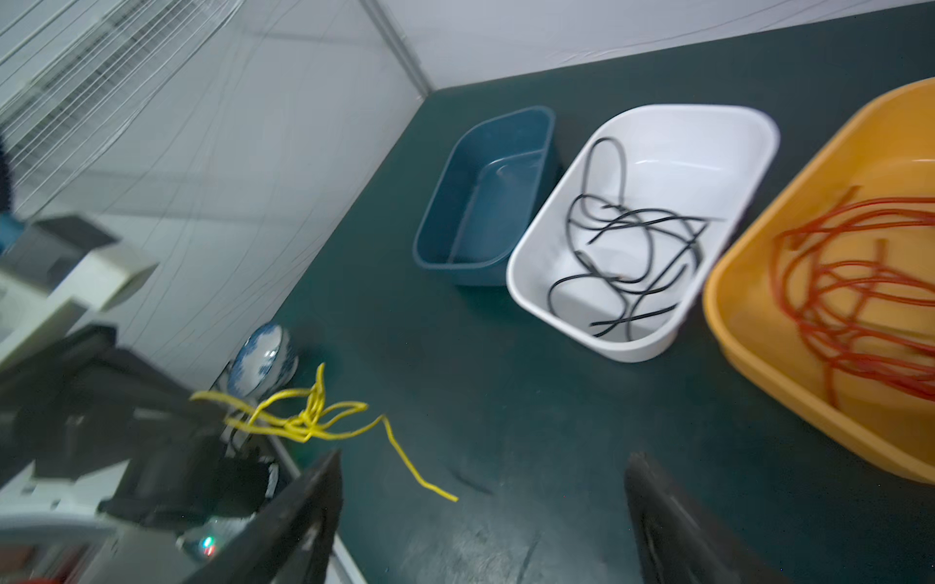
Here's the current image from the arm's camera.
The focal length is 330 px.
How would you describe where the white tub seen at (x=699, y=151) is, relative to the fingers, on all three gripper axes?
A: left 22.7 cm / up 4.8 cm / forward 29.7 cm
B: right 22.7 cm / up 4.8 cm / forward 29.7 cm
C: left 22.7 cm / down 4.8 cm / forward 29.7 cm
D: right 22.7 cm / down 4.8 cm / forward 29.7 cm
B
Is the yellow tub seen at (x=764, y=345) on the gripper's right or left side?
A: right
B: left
A
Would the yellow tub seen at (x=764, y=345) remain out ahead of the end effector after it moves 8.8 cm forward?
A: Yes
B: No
A
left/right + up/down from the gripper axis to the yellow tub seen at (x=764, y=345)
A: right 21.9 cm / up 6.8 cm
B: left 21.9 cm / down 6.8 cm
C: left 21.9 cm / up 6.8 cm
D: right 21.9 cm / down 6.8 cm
D
